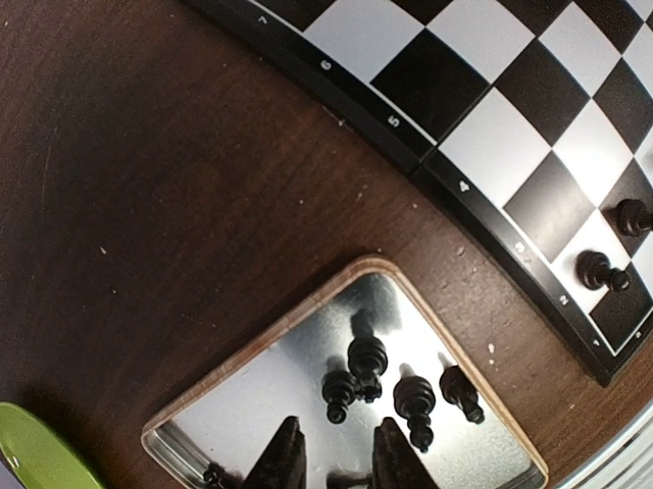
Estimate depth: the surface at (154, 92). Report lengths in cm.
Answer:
13.1 cm
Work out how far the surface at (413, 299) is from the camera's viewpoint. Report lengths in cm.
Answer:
12.6 cm
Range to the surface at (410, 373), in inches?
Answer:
5.7 in
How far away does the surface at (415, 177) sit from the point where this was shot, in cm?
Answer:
11.6 cm
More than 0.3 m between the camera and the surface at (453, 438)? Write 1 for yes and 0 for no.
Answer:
0
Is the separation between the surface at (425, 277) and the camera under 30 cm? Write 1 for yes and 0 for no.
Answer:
1
